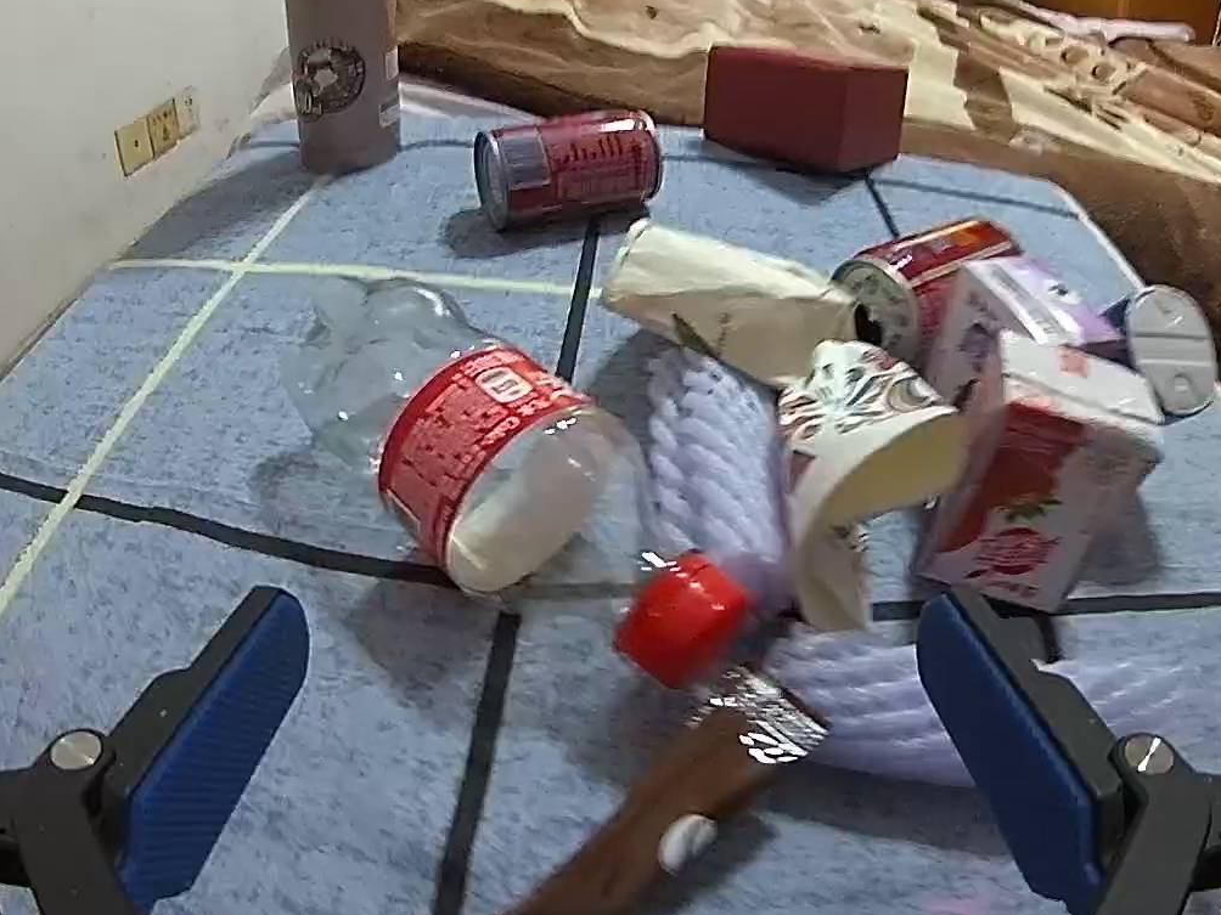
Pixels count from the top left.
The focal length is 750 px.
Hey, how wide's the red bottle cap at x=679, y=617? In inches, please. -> 1.1 in
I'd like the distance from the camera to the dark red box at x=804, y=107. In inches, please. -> 15.8 in
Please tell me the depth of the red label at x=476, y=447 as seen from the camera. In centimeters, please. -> 16.9 cm
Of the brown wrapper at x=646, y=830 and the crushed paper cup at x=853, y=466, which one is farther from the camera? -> The crushed paper cup
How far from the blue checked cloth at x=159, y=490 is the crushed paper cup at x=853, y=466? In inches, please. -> 8.4 in
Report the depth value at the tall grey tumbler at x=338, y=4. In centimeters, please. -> 35.1 cm
